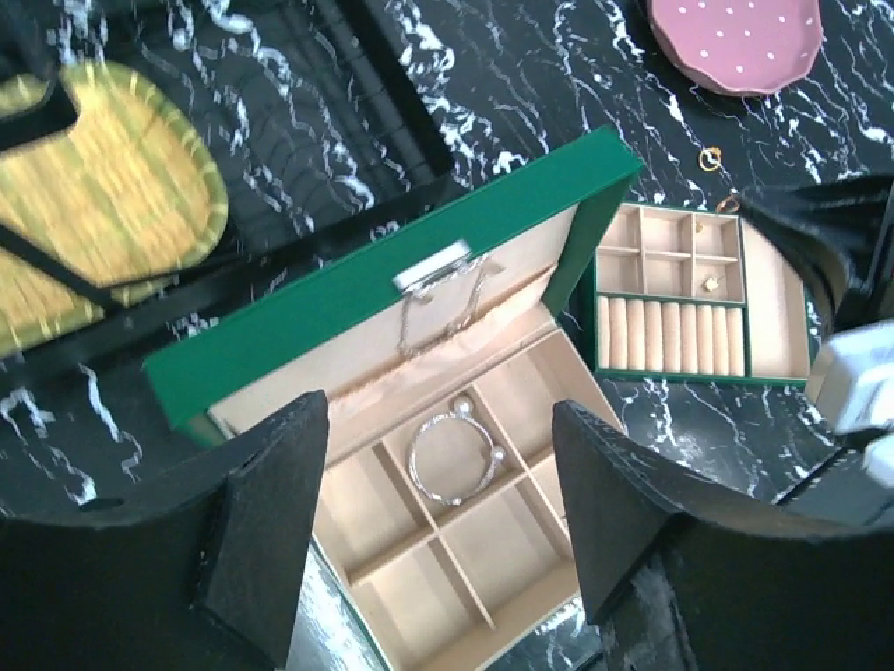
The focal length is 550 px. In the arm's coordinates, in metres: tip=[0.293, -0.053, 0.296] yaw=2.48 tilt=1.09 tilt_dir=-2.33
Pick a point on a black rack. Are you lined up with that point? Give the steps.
Black rack: pixel (305, 108)
Where the gripper would land if it went straight down: (378, 439)
Offset right in the image ≈ -0.070 m
Offset up in the image ≈ 0.277 m
Image right, in the arm's axes = (cos(yaw), sin(yaw)) = (cos(2.48), sin(2.48)) = (-0.789, 0.614)
Image up, in the arm's axes = (-sin(yaw), cos(yaw)) = (-0.614, -0.789)
Move = offset right × image right + offset up × image up = -0.070 × (-0.789, 0.614) + 0.277 × (-0.614, -0.789) = (-0.115, -0.262) m
Goal = tip + move = (0.293, -0.053) + (-0.115, -0.262) = (0.178, -0.315) m
Distance to move = √((-0.115)² + (-0.262)²) = 0.286 m
Lined up (within 0.02 m)? 0.286 ≥ 0.02, so no
